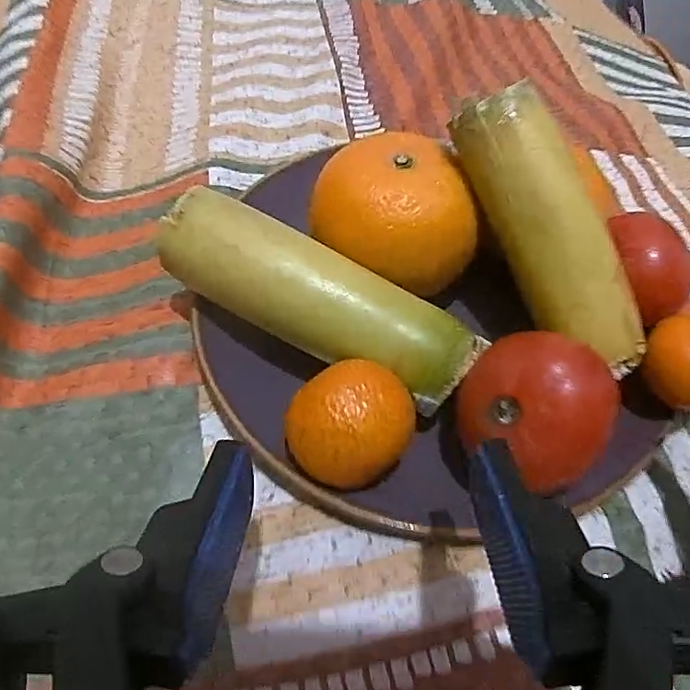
If the red tomato at (539, 391) and the small orange at (350, 420) are sorted by x with reverse=False, which ends up last, the small orange at (350, 420) or the red tomato at (539, 391)? Answer: the red tomato
If the red tomato at (539, 391) should be pushed away from the small orange at (350, 420), do the fingers go on its left or right side in the camera image? Answer: left
